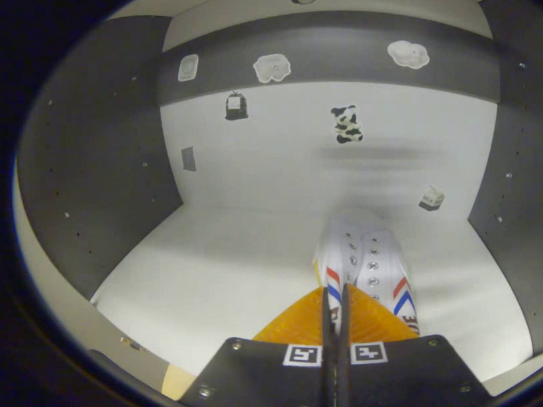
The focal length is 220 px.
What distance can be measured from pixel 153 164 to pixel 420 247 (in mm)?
406

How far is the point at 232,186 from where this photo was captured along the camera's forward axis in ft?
1.05

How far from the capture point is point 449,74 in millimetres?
129

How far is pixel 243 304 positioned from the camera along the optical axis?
184 millimetres

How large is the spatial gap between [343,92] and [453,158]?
16.5cm

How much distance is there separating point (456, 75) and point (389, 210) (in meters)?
0.22

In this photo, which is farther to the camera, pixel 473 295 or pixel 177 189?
pixel 177 189

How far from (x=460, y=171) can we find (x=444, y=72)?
147mm

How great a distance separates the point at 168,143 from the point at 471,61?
450mm

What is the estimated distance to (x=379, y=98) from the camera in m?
0.18

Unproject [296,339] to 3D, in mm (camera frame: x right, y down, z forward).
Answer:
(6, 71, 80)

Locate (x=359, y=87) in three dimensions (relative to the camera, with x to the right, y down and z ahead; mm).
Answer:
(86, -146, 185)

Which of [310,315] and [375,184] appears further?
[375,184]

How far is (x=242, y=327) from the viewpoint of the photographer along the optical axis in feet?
0.52

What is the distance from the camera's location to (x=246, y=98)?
235mm

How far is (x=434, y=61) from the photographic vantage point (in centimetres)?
12.9

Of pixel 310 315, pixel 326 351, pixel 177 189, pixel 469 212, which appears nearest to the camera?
pixel 326 351

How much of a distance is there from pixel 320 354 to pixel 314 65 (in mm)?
273

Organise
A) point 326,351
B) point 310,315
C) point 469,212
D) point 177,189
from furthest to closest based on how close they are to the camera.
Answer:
1. point 177,189
2. point 469,212
3. point 310,315
4. point 326,351

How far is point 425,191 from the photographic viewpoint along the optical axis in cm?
21.9

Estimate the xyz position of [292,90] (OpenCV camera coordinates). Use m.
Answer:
(0.015, -0.146, 0.213)

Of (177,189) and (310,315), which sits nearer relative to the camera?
(310,315)

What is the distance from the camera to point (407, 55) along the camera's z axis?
141 millimetres
